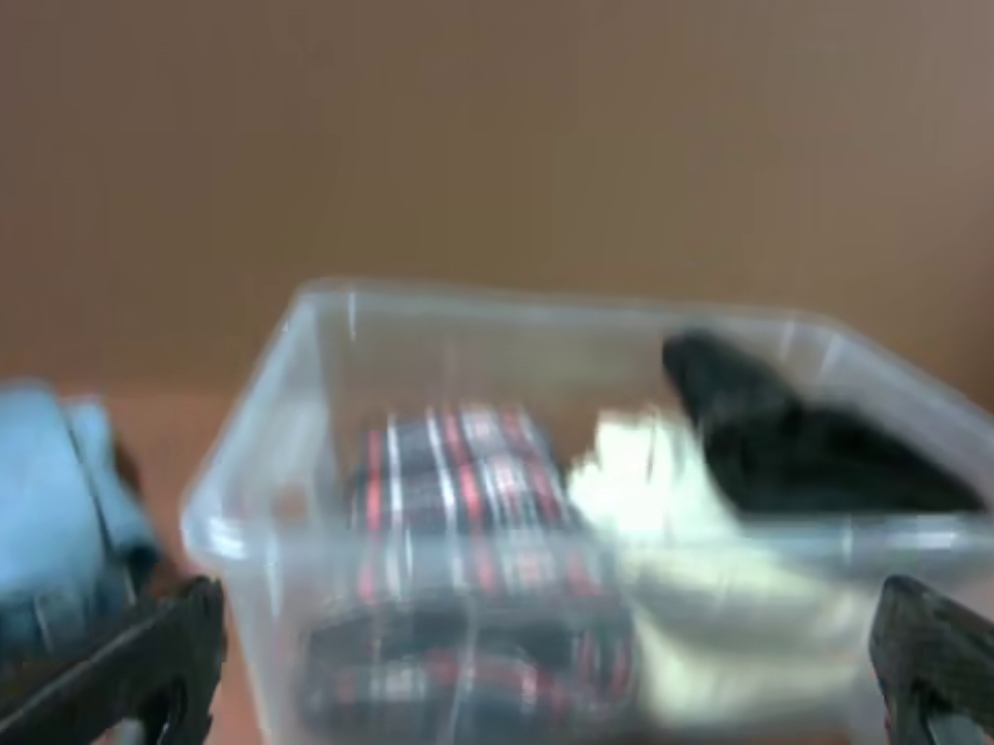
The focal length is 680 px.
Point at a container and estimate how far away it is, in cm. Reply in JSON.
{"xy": [384, 350], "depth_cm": 46.1}
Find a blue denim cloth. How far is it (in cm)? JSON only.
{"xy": [25, 555], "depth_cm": 28.7}
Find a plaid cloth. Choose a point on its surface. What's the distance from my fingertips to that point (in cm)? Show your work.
Where the fingertips would meet: pixel (548, 611), depth ≈ 9.5 cm
Plaid cloth: pixel (477, 650), depth ≈ 24.9 cm
Ahead = object depth - fingertip depth = 24.9 - 9.5 = 15.4 cm
Right of the fingertips ≈ -2.8 cm
Down from the fingertips ≈ 6.9 cm
Straight-line distance = √(ahead² + right² + down²) = √(15.4² + (-2.8)² + 6.9²) = 17.1 cm
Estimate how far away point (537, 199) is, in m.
0.582
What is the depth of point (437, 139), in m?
0.544
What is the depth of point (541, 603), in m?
0.242
